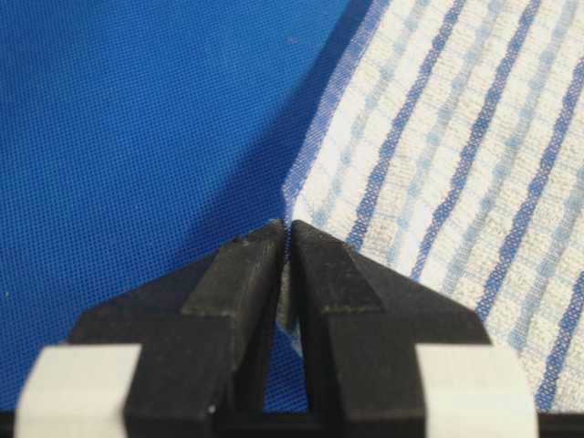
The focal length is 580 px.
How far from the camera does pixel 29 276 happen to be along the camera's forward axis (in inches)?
7.53

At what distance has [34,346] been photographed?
18.7cm

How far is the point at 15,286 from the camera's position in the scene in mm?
190

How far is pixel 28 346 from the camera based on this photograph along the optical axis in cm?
18.7
